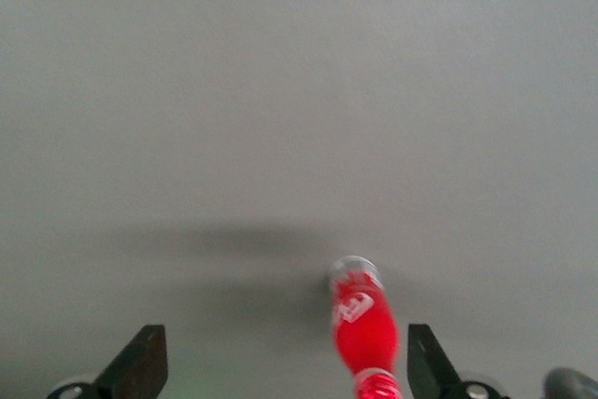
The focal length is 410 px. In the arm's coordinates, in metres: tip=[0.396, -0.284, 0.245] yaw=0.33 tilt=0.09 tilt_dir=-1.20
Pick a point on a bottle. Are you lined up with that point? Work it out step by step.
Bottle: at (363, 323)
Spot straight below the gripper: (298, 188)
Gap right in the image ≈ 0.049 m
Gap up in the image ≈ -0.077 m
Image right, in the arm's axes = (cos(yaw), sin(yaw)) = (cos(0.33), sin(0.33)) = (0.946, 0.324)
Image up, in the arm's axes = (-sin(yaw), cos(yaw)) = (-0.324, 0.946)
Move = gap right · image right + gap up · image up = 0.049 · (0.946, 0.324) + (-0.077) · (-0.324, 0.946) = (0.071, -0.057) m
Goal = tip + move = (0.396, -0.284) + (0.071, -0.057) = (0.467, -0.341) m
Distance to move = √(0.071² + (-0.057)²) = 0.091 m
Lined up (within 0.02 m)? 0.091 ≥ 0.02, so no
